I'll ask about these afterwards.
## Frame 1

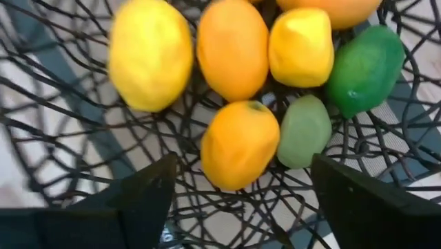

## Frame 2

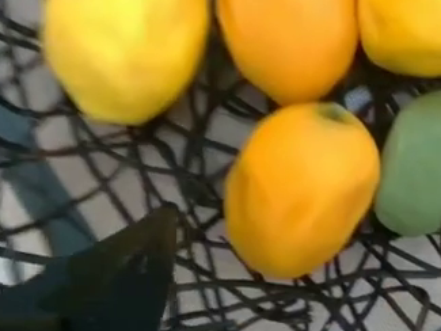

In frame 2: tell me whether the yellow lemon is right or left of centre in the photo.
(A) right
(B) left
A
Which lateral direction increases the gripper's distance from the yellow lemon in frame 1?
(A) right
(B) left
B
